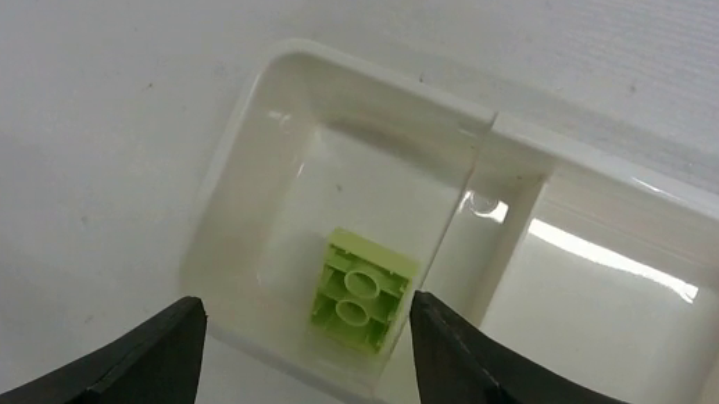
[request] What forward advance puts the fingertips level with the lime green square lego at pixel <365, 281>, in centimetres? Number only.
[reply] 3.1
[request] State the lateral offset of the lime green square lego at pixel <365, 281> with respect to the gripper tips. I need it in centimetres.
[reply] 1.9 to the right
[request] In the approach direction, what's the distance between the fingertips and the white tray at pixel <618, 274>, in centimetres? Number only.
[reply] 4.0
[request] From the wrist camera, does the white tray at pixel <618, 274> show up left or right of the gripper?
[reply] right
